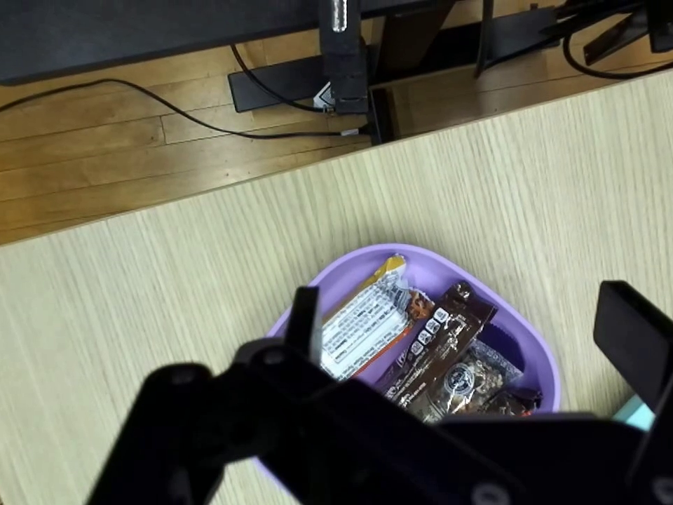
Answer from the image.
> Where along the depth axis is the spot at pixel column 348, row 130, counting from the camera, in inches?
41.1 in
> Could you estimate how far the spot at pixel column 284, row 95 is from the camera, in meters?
0.982 m
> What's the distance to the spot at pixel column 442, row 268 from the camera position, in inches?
12.5 in
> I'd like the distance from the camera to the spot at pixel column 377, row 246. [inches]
12.1 in
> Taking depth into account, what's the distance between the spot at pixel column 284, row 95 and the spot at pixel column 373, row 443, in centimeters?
96.5 cm
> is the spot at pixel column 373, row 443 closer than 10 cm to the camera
Yep
